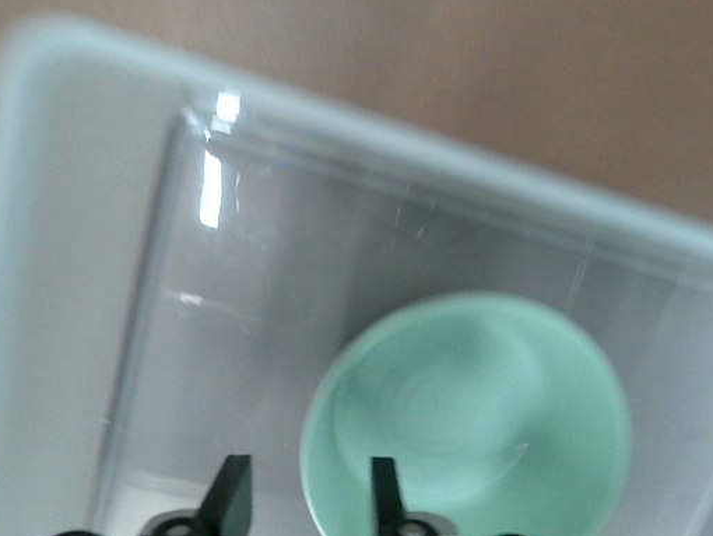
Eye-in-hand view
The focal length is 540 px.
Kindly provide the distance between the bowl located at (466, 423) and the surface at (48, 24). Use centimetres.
It's about 22.5 cm.

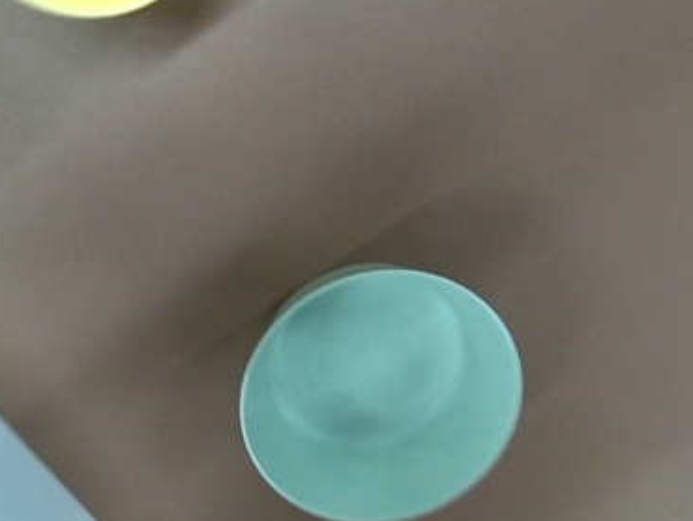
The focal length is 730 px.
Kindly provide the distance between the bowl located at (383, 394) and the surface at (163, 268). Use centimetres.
It's about 11.4 cm.

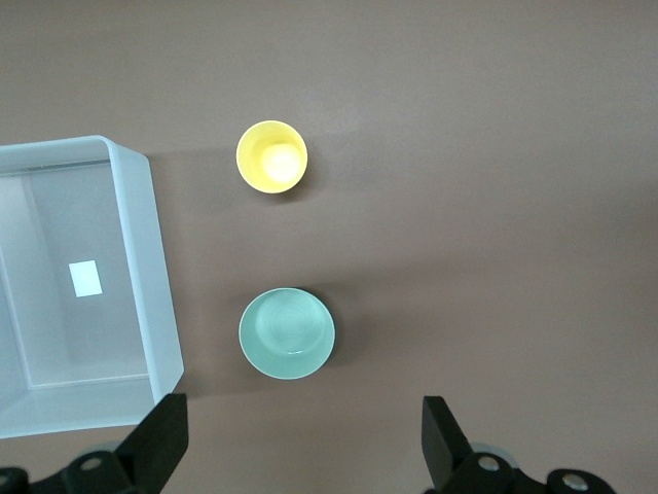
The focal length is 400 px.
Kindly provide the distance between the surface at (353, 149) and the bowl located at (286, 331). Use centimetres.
It's about 25.1 cm.

